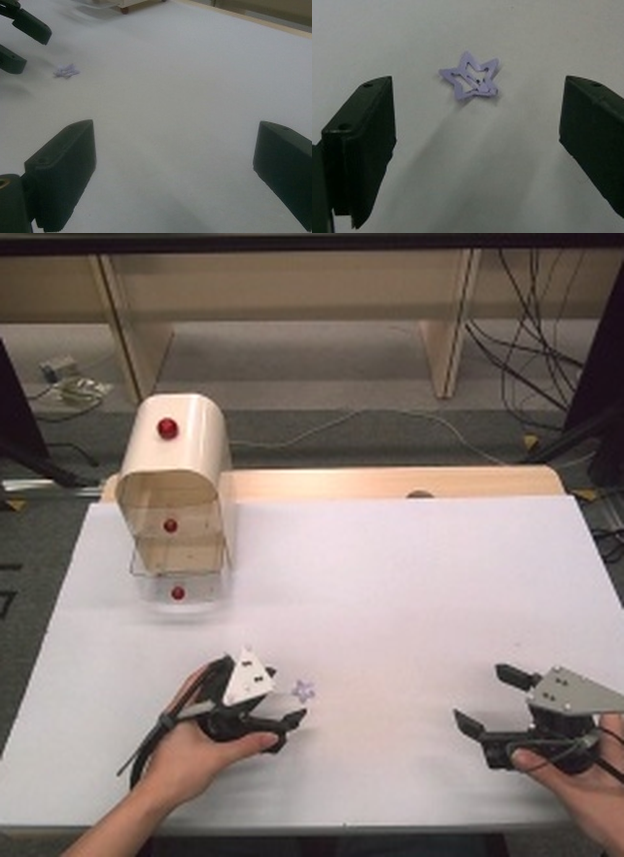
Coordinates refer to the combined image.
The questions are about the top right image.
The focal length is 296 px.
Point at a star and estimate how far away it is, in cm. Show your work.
Position in the image: (472, 77)
Endpoints: (446, 78), (495, 72)
Size in the image = sqrt((495 - 446)**2 + (78 - 72)**2) = 49 px
True size ~ 2.5 cm
Distance from the camera = focal length * true size / size in the image = 296 * 2.5 / 49 = 15.1 cm
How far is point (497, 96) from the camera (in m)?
0.140
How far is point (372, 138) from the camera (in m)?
0.073
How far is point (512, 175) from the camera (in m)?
0.120
